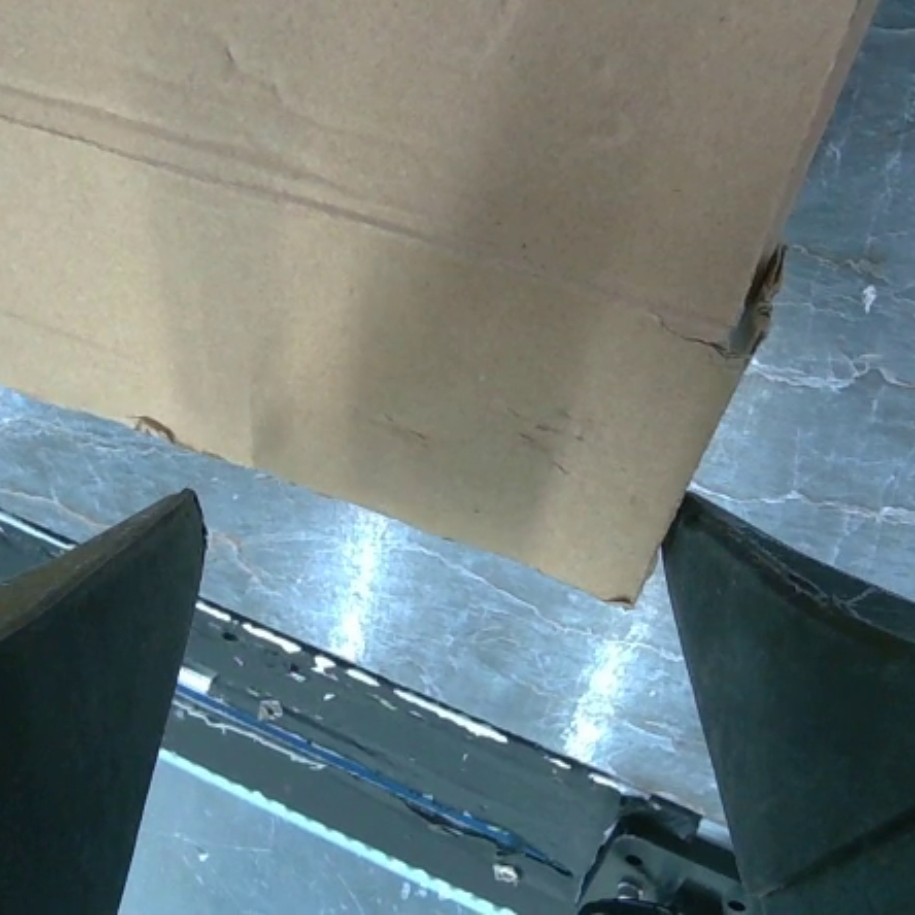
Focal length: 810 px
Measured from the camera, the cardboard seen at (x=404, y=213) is 12.0 centimetres away.
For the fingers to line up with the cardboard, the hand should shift 0.3 centimetres left.
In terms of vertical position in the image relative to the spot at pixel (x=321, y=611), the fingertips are further up.
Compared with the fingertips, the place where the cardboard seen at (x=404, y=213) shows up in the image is higher.
